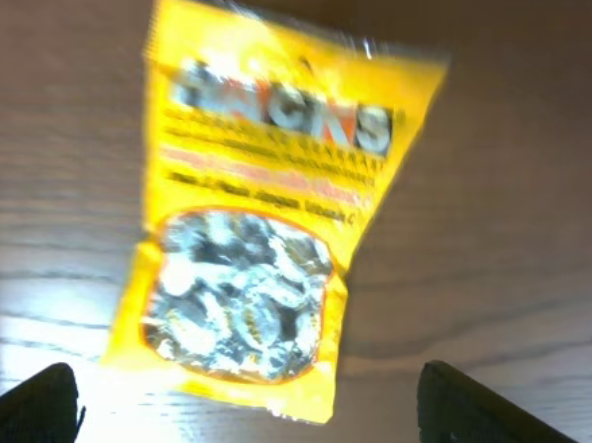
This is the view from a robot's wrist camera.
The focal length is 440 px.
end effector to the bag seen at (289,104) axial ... 4.0 inches
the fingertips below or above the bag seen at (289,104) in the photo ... Below
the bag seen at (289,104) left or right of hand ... Right
